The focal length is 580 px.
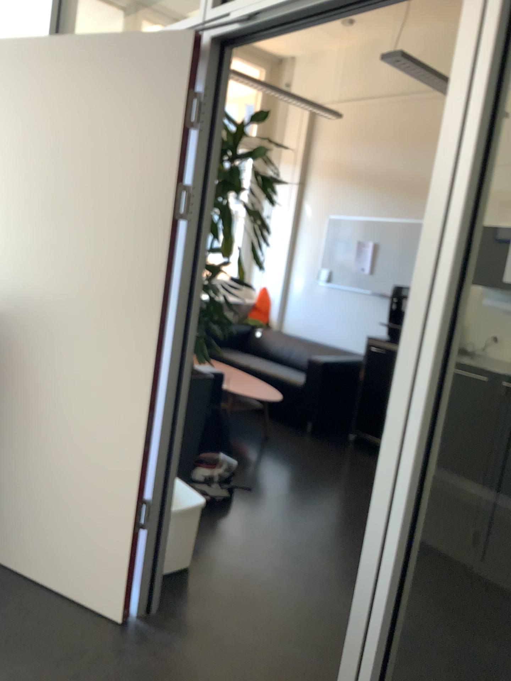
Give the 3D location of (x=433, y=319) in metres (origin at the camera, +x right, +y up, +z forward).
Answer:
(0.38, 0.04, 1.25)

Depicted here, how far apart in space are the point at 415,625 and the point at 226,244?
1.86m

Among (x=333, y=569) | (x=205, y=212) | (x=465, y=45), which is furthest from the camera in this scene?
(x=333, y=569)

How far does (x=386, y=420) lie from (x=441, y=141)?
24.7 inches

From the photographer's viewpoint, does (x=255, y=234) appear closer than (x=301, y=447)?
Yes

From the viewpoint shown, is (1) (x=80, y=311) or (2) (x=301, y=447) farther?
(2) (x=301, y=447)

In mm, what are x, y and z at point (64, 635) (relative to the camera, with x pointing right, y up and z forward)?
(-679, -1047, 2027)

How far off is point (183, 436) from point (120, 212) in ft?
4.68

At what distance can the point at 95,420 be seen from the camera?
212cm

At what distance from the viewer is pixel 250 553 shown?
2775mm

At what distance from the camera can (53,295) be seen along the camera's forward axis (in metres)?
2.18

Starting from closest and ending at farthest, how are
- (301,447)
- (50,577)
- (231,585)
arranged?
(50,577) → (231,585) → (301,447)

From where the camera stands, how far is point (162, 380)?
6.74ft

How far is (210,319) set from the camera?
2.92 meters

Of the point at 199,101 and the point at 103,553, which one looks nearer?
the point at 199,101

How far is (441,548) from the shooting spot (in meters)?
3.13

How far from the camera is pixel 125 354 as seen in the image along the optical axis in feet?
6.73

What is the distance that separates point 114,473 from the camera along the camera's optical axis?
6.90 feet

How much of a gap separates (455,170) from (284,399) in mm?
3727

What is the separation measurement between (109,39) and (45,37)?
0.32 metres

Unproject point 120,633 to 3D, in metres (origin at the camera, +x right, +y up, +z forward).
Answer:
(-0.49, -1.06, 2.08)

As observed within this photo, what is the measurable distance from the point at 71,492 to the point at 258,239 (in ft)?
4.99

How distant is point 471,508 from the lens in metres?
3.32
